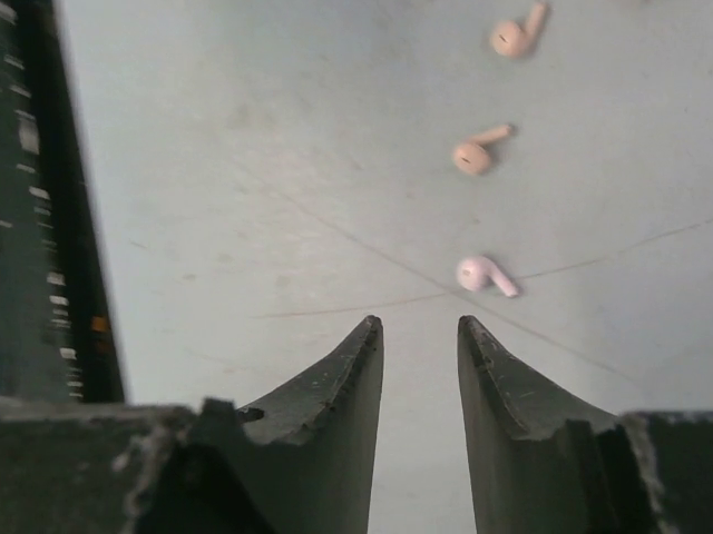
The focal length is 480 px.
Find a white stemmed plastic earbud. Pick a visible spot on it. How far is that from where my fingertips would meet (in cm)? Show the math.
Where the fingertips would meet: at (417, 325), depth: about 14.9 cm
White stemmed plastic earbud: at (484, 275), depth: about 24.3 cm
Ahead = object depth - fingertip depth = 24.3 - 14.9 = 9.4 cm
Right of the fingertips: about 3.3 cm
Down from the fingertips: about -1.4 cm
Straight-line distance = sqrt(ahead^2 + right^2 + down^2) = sqrt(9.4^2 + 3.3^2 + (-1.4)^2) = 10.1 cm
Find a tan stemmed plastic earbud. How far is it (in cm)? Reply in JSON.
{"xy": [476, 152], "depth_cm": 23.3}
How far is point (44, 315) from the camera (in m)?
0.295
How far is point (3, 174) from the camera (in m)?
0.295
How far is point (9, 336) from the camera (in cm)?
30.0
